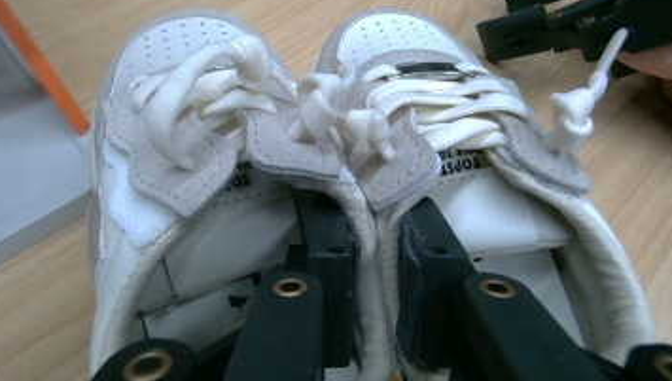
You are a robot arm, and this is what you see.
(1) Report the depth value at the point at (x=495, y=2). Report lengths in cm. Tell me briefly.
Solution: From the lens, the point at (x=495, y=2) is about 29.3 centimetres away.
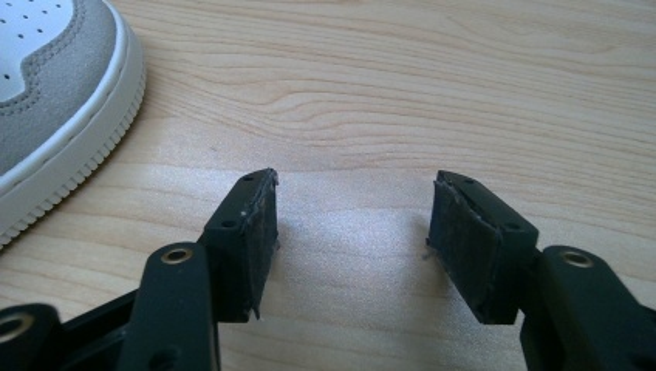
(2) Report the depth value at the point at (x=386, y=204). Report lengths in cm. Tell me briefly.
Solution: From the lens, the point at (x=386, y=204) is about 11.4 centimetres away.
